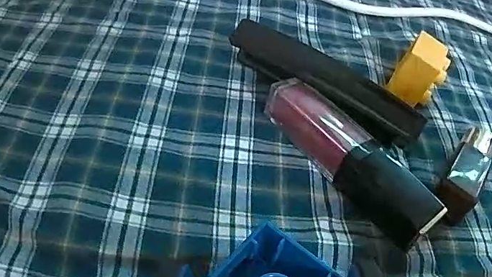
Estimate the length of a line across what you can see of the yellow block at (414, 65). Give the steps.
True span: about 2.5 cm
Edges: (401, 56), (439, 84)
Apparent span = sqrt((439 - 401)^2 + (84 - 56)^2) = 47 px
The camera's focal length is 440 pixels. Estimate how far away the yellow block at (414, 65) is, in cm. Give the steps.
Depth = focal length * true span / apparent span = 440 * 2.5 / 47 = 23.4 cm
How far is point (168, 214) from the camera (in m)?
0.158
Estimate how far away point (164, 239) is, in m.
0.150
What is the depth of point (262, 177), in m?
0.180
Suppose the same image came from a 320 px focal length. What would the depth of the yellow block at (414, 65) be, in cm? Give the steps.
Depth = focal length * true span / apparent span = 320 * 2.5 / 47 = 17.0 cm
